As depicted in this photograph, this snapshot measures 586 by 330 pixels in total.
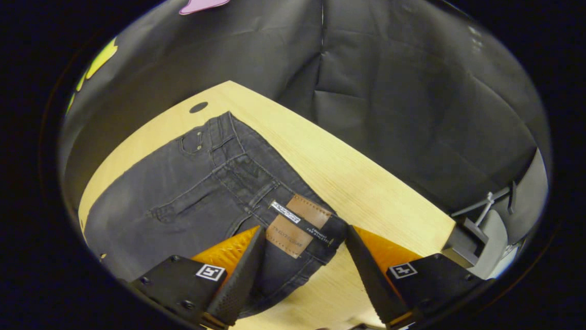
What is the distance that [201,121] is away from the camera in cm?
30.8

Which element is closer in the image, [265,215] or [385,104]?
[265,215]

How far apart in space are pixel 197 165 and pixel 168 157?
82mm

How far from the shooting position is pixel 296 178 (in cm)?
19.2

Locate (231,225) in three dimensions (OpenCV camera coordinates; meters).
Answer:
(-0.065, 0.071, 0.152)

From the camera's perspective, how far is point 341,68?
588mm

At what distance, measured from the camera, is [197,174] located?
19.9 cm

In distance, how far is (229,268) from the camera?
0.073 metres

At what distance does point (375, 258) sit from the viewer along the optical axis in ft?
0.257

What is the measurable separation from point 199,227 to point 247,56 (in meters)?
0.596

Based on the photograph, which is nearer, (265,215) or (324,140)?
(265,215)

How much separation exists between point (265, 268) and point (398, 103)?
0.731 metres

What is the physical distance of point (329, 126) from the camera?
85.0 cm

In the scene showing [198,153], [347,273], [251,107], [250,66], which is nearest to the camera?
[347,273]

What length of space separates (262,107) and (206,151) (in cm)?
16.7

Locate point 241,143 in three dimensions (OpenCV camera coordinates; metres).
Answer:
(-0.078, -0.035, 0.236)

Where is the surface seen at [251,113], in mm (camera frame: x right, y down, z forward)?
(-86, -119, 313)

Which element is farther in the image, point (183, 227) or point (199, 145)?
point (199, 145)

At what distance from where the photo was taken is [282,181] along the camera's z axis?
189 millimetres

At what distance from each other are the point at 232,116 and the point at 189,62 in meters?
0.336

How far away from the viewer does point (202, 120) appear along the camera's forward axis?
0.309 m

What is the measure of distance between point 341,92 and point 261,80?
370 millimetres

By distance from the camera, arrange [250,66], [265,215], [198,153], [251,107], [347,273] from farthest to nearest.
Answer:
[250,66] → [251,107] → [198,153] → [265,215] → [347,273]
